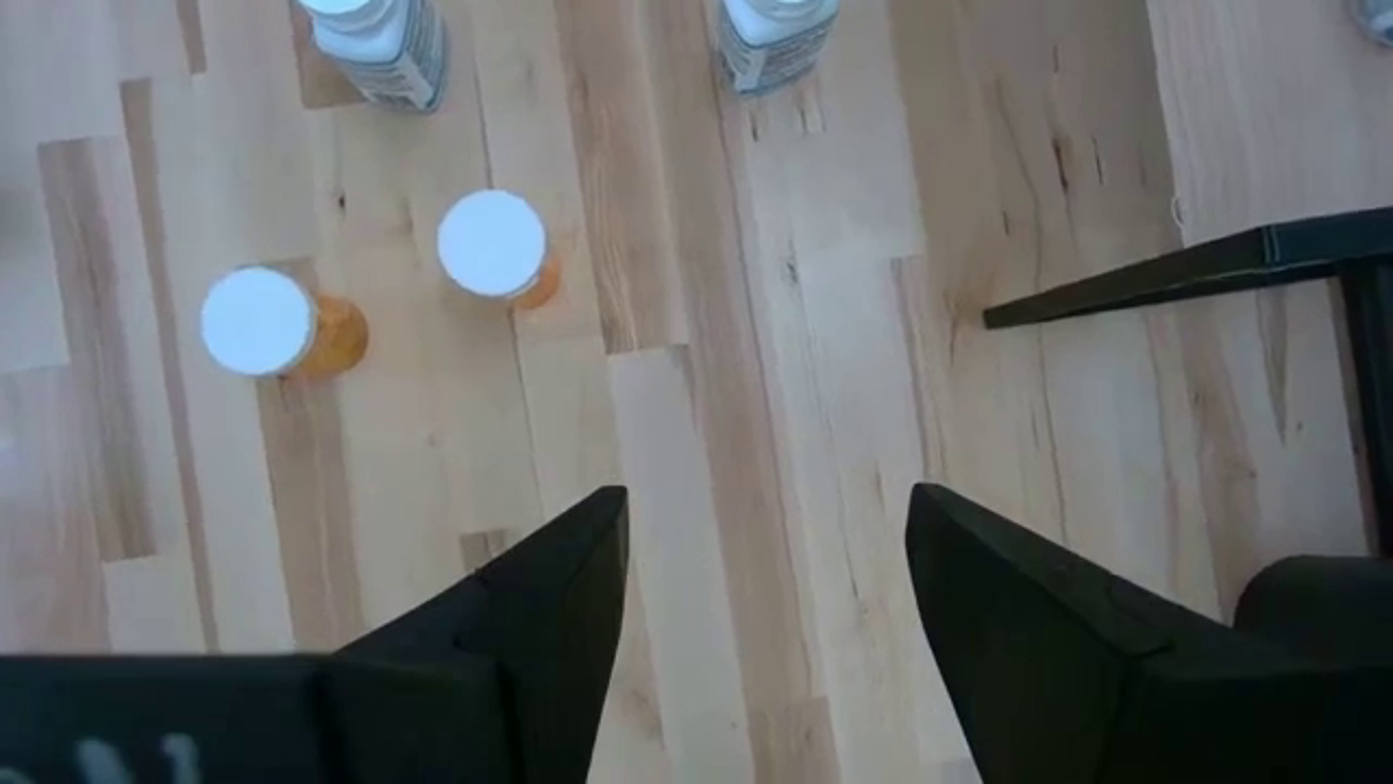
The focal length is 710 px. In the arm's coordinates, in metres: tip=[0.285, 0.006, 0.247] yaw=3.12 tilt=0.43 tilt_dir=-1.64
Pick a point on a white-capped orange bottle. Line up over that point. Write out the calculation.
White-capped orange bottle: at (284, 329)
Going straight down, the gripper lands at: (713, 471)
Error right in the image: about -0.182 m
Error up in the image: about 0.059 m
Image right, in the arm's axes = (cos(yaw), sin(yaw)) = (cos(3.12), sin(3.12)) = (-1.000, 0.022)
Image up, in the arm's axes = (-sin(yaw), cos(yaw)) = (-0.022, -1.000)
Move = error right * image right + error up * image up = -0.182 * (-1.000, 0.022) + 0.059 * (-0.022, -1.000) = (0.181, -0.063) m
Goal = tip + move = (0.285, 0.006) + (0.181, -0.063) = (0.466, -0.057) m
Distance to move = sqrt(0.181^2 + (-0.063)^2) = 0.192 m
Lined up to begin with (within 0.02 m)? 0.192 >= 0.02, so no
